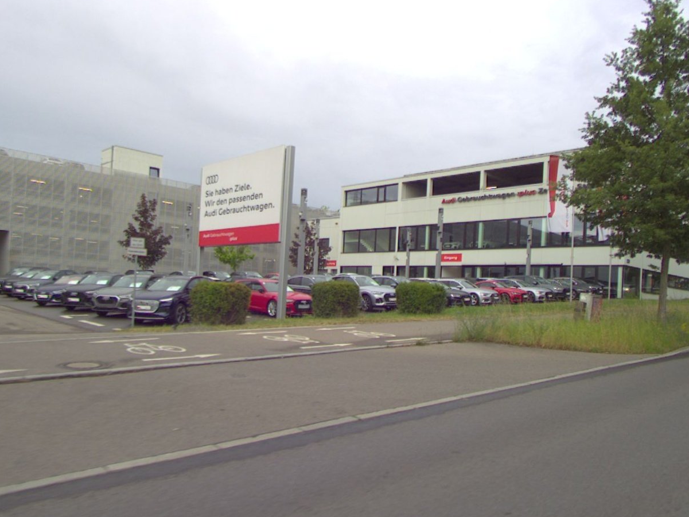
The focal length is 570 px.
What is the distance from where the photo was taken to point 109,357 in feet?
28.4

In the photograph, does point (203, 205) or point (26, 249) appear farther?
point (26, 249)

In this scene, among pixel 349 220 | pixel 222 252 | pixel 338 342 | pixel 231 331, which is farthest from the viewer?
pixel 349 220

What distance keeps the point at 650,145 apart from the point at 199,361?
15.6 m

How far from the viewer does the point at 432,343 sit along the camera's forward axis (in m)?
12.8

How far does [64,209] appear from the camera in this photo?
55.6 m

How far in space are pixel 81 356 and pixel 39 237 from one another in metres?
52.1

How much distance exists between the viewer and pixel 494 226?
66.6m

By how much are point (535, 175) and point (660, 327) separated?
42.9 m

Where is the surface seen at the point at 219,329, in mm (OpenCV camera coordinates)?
(-2955, 1602, 13183)

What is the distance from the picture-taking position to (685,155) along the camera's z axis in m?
17.7

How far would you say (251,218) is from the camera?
2223 cm

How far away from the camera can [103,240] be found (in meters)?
58.2

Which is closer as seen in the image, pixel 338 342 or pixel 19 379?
pixel 19 379

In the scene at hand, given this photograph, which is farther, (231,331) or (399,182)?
(399,182)

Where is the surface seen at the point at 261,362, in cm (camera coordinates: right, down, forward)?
(-139, 167, 932)

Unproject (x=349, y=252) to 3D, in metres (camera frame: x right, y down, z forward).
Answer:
(0.41, -0.57, 65.42)

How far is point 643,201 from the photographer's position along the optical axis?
1796cm

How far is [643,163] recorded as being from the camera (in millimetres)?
17566

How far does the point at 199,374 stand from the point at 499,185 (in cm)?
5704

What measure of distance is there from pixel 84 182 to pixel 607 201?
52566mm

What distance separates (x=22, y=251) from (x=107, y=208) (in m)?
9.64

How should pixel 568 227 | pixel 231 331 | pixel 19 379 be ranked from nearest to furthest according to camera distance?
pixel 19 379 < pixel 231 331 < pixel 568 227
